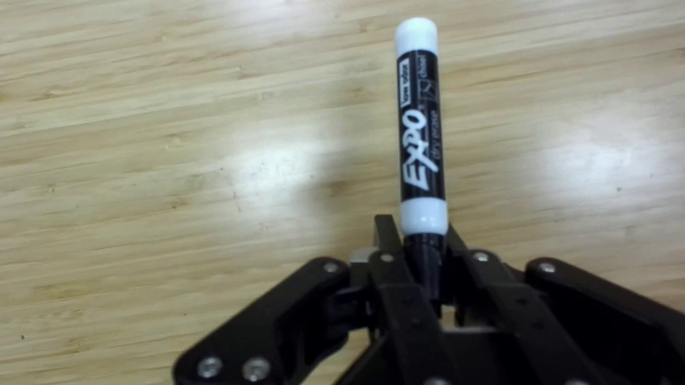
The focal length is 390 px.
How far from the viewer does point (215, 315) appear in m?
0.211

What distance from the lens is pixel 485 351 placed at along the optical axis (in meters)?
0.091

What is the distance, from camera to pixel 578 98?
8.02 inches

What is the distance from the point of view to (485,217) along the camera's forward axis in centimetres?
20.7

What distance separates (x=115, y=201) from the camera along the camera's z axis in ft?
0.694

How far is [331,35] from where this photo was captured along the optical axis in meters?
0.207

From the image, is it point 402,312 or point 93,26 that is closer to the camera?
point 402,312

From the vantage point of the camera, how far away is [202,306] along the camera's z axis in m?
0.211

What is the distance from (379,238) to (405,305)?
0.161ft

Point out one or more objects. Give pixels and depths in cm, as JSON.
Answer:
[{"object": "light bamboo desk", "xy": [187, 161], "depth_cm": 21.0}]

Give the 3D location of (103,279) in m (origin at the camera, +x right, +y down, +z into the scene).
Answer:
(-0.130, 0.046, 0.213)

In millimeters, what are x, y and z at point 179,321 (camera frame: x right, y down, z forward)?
(-88, 69, 212)

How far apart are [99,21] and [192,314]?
0.165 m

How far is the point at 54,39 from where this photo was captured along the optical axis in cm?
21.1

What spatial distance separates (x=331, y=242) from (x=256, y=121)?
0.249 ft

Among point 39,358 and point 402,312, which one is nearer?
point 402,312

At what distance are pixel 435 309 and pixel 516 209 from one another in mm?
98
